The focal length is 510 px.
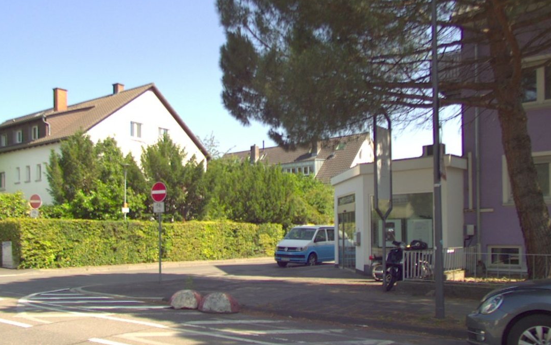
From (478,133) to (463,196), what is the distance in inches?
76.1

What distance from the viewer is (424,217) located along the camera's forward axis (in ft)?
58.7

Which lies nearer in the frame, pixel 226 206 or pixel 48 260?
pixel 48 260

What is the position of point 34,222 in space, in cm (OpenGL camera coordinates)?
(-990, -195, -2031)

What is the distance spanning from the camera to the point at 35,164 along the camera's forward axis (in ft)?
98.8

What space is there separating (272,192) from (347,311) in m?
22.2

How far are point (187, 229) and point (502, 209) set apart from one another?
607 inches

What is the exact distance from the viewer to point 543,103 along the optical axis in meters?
15.7

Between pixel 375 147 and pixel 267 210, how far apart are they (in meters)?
20.1

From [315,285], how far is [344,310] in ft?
18.2

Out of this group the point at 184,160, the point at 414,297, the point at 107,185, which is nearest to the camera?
the point at 414,297

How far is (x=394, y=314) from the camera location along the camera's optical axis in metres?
8.99

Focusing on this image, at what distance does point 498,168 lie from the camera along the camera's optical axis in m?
16.0

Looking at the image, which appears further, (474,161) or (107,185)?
(107,185)

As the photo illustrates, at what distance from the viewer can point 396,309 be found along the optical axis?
31.5ft

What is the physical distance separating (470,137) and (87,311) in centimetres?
1240

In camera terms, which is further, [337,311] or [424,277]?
[424,277]

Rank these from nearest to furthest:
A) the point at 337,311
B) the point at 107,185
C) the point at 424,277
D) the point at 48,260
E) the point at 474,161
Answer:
the point at 337,311 < the point at 424,277 < the point at 474,161 < the point at 48,260 < the point at 107,185

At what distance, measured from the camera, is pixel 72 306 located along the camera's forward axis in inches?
414

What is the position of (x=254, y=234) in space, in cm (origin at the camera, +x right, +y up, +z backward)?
(-128, -358, -3051)

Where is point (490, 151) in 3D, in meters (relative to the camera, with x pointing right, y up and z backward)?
(6.40, 0.58, -16.10)

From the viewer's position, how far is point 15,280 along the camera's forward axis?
18.2 metres

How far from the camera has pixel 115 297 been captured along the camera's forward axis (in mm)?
12138
